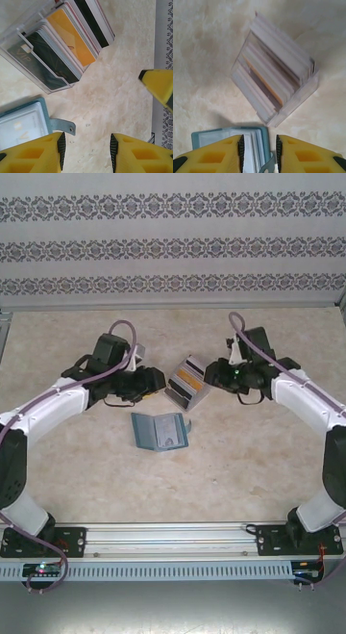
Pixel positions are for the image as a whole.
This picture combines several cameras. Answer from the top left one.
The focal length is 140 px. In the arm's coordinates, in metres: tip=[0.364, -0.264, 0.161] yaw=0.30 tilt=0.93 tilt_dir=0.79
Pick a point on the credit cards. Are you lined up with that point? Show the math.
Credit cards: pixel (69, 36)
Where the gripper would land if lowered vertically: (5, 108)
Gap right in the image ≈ 0.058 m
Gap up in the image ≈ 0.094 m
Image right, in the arm's axes = (cos(yaw), sin(yaw)) = (cos(0.30), sin(0.30)) = (0.955, 0.296)
Image up, in the arm's axes = (-sin(yaw), cos(yaw)) = (-0.296, 0.955)
Move = gap right × image right + gap up × image up = 0.058 × (0.955, 0.296) + 0.094 × (-0.296, 0.955) = (0.028, 0.107) m
Target = tip + move = (0.364, -0.264) + (0.028, 0.107) = (0.392, -0.157) m
Length of the move = √(0.028² + 0.107²) = 0.111 m
Lined up (within 0.02 m)? 0.111 ≥ 0.02, so no
